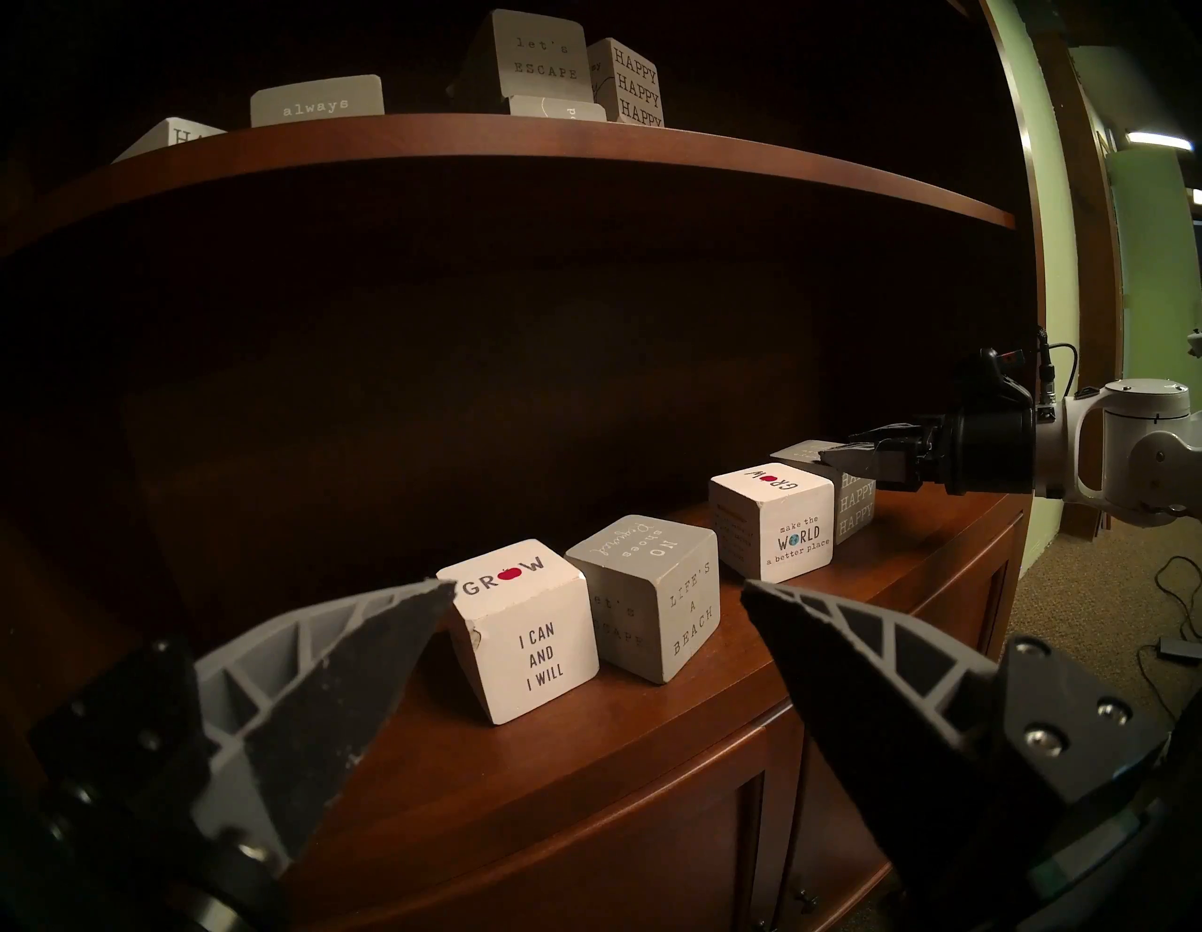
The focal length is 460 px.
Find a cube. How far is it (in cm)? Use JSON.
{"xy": [649, 570], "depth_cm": 26.8}
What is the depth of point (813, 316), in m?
0.645
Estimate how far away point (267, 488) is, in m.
0.382
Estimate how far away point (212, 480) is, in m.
0.359
